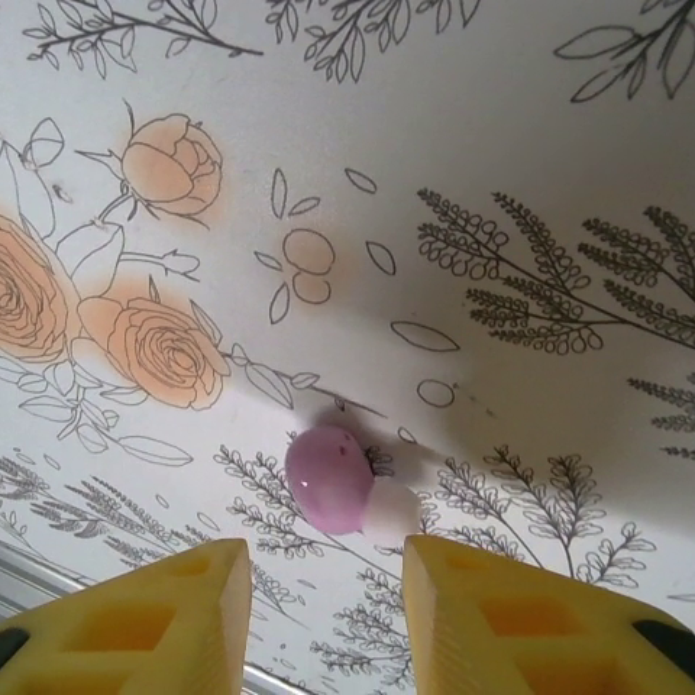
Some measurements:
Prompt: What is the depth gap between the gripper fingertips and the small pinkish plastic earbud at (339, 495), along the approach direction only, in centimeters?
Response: 1.0 cm

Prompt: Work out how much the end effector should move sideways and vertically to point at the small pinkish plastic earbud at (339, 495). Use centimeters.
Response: 0.2 cm to the right and 0.6 cm up

